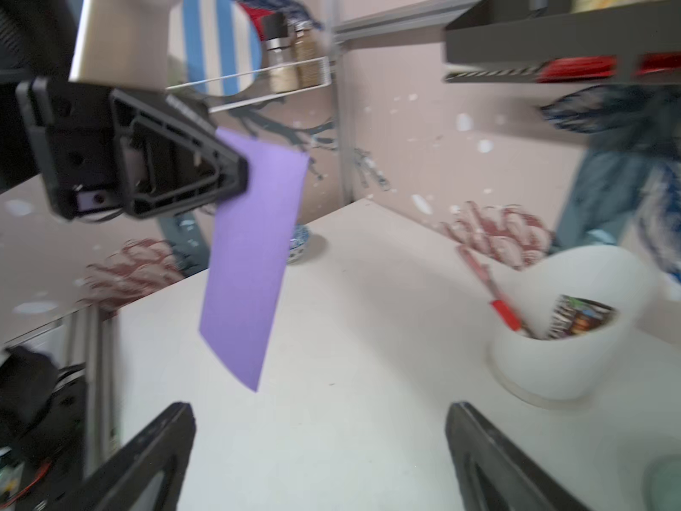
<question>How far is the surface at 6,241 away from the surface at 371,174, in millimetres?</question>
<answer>They're about 836 millimetres apart.</answer>
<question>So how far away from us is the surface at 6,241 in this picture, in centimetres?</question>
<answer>Somewhere near 49.9 centimetres.</answer>
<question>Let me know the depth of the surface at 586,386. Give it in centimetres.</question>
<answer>Somewhere near 35.9 centimetres.</answer>
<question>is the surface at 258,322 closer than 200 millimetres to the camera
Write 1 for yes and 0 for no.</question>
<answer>1</answer>
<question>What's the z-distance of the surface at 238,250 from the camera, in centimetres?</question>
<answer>About 14.7 centimetres from the camera.</answer>
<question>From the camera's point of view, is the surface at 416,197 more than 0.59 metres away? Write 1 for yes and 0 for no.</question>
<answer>1</answer>
